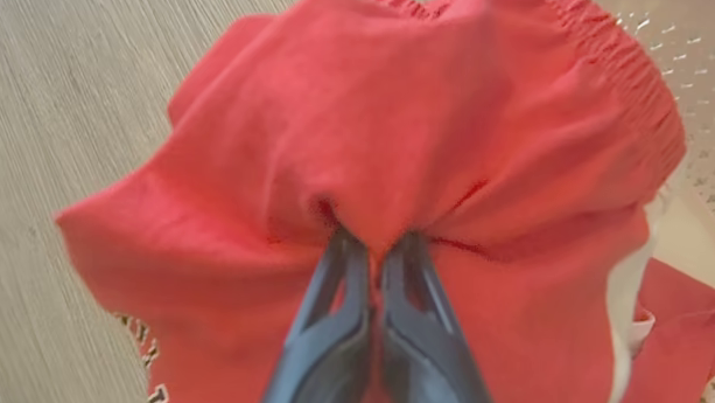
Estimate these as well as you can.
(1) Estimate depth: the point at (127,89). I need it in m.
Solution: 0.427 meters
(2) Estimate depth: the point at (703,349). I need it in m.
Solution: 0.316 meters
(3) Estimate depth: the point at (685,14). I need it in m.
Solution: 0.253 meters
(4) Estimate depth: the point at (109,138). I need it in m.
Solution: 0.422 meters
